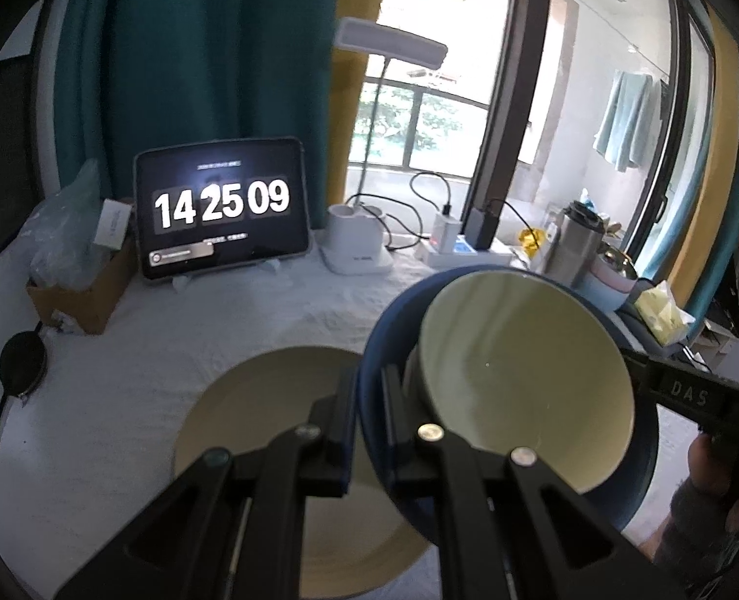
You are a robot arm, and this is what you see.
How far into the scene is the surface at (293,444), counting from the camera in centimeters? Number only.
7.2
Which is further off, the surface at (465,359) or the surface at (128,240)?
surface at (128,240)
What distance is there between the surface at (128,240) and the surface at (233,262) in centimeters? Number only.
15.6
How far is the surface at (152,339) from where the picture was taken in centimeters? Number only.
26.4
Who's farther from the camera here, the surface at (233,262) or the surface at (389,421)?
surface at (233,262)
The surface at (317,95) is how far from the camera in centimeters? Number only.
33.4
Could you tell me how far apart the surface at (317,95) and the surface at (465,359) really are in centimeters? Number only.
37.8
what's the real distance the surface at (389,421) to the surface at (293,444)
Give it in centimeters. Number only.
2.8
